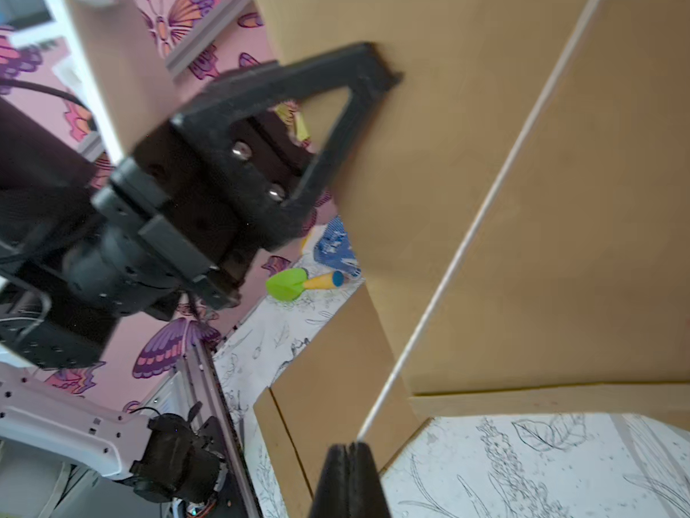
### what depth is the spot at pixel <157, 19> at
Somewhere near 618mm.

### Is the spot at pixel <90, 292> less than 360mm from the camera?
yes

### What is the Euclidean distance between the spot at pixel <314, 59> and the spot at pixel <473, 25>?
Looks like 54mm.

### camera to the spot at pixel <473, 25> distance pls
Looks like 122mm.

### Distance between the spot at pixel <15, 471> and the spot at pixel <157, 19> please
Looks like 820mm.

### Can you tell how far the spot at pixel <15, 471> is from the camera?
About 751mm.

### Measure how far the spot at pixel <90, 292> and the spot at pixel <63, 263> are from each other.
Approximately 22mm.

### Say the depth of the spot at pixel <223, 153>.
Roughly 147mm from the viewpoint.

